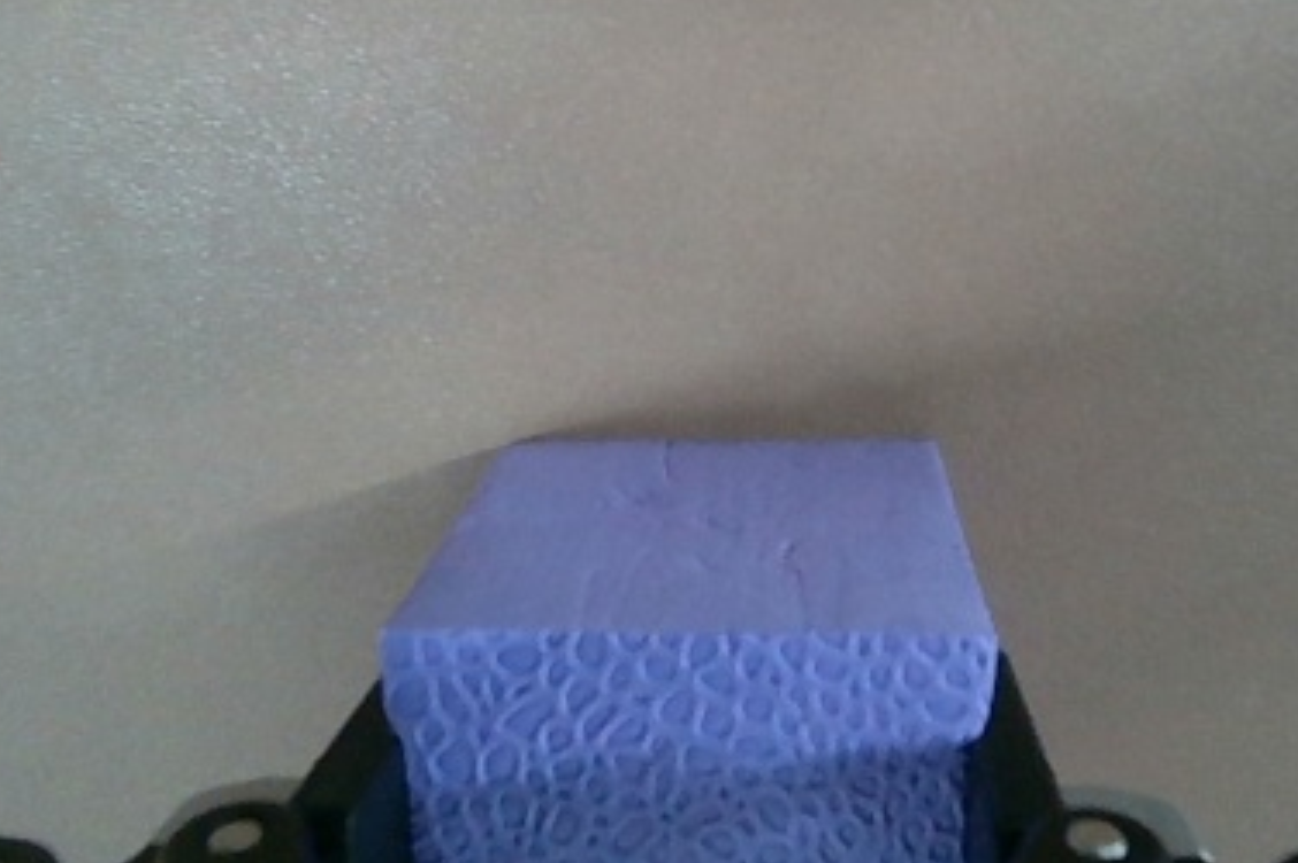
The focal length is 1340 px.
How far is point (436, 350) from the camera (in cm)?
18.4
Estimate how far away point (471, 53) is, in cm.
17.7
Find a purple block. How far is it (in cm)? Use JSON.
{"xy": [692, 671], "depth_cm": 13.3}
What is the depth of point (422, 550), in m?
0.189
